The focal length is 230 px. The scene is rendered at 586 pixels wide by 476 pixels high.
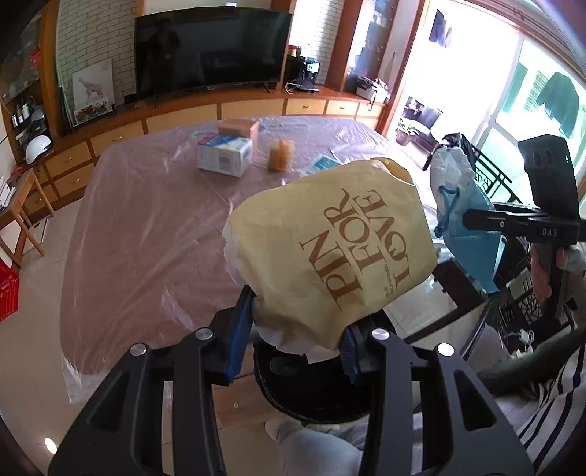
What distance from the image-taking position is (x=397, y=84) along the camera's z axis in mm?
1954

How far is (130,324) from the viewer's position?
0.162 metres

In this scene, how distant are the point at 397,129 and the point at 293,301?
3.281 meters

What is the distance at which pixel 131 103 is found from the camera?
129.5 cm

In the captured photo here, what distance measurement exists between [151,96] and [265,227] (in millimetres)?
1879

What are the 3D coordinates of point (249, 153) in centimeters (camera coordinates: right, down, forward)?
(-6.2, -13.0, 32.1)

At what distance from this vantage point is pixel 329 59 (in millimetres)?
1954

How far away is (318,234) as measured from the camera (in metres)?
0.098

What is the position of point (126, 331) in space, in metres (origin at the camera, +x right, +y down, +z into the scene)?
(-0.154, 0.086, 0.156)

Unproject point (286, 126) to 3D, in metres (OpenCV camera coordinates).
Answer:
(-0.010, -0.255, 0.463)

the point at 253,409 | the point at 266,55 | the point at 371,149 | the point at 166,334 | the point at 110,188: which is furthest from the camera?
the point at 266,55

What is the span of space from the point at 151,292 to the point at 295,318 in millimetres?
170

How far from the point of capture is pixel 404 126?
8.352 ft

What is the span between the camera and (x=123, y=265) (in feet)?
0.644

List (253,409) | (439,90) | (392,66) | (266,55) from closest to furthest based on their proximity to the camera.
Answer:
(253,409) → (266,55) → (392,66) → (439,90)

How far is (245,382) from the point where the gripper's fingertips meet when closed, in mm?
93

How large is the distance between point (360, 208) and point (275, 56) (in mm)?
2035

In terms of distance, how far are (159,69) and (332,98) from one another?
158.7cm

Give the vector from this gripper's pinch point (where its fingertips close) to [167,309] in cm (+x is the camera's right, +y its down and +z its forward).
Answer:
(-11.5, 3.0, 5.0)

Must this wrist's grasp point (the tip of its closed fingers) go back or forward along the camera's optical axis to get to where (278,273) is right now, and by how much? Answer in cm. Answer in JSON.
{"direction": "back", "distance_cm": 3.5}

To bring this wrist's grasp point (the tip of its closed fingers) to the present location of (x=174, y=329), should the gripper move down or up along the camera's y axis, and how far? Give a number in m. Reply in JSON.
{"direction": "down", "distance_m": 0.046}

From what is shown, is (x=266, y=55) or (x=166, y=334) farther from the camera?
(x=266, y=55)

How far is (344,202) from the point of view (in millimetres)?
105

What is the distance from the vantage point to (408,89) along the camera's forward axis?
2055 millimetres

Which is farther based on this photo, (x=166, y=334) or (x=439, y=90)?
(x=439, y=90)

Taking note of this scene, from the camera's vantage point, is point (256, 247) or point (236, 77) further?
point (236, 77)

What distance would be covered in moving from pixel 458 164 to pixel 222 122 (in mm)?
330
